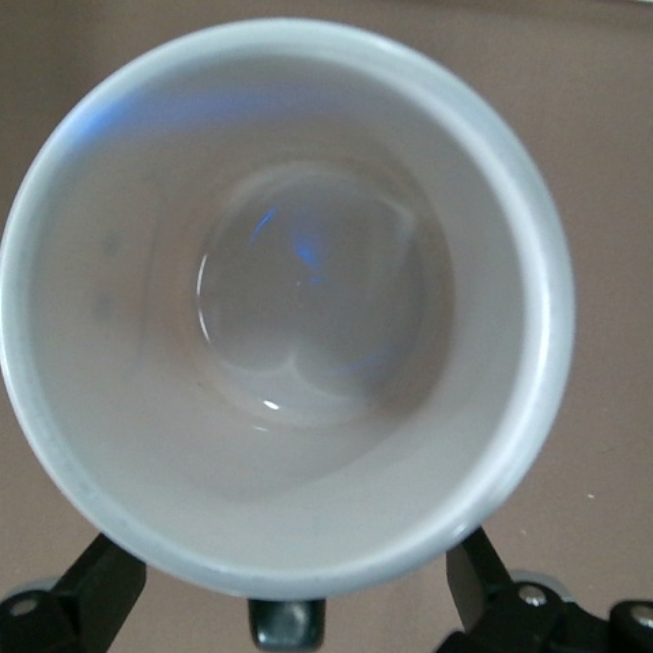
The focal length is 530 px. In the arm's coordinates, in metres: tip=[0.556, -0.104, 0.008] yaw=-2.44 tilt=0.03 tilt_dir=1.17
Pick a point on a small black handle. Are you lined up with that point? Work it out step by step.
Small black handle: at (287, 622)
Going straight down, the gripper lands at: (296, 520)
Gap right in the picture: about 0.003 m
Gap up in the picture: about 0.003 m
Picture right, in the arm's axes = (cos(yaw), sin(yaw)) = (cos(-2.44), sin(-2.44)) = (-0.764, -0.645)
Picture up, in the arm's axes = (-sin(yaw), cos(yaw)) = (0.645, -0.764)
Move = gap right * picture right + gap up * picture up = 0.003 * (-0.764, -0.645) + 0.003 * (0.645, -0.764) = (0.000, -0.004) m
Goal = tip + move = (0.556, -0.104) + (0.000, -0.004) = (0.556, -0.108) m
Length of the move = sqrt(0.000^2 + (-0.004)^2) = 0.004 m
Lined up (within 0.02 m)? 0.004 < 0.02, so yes
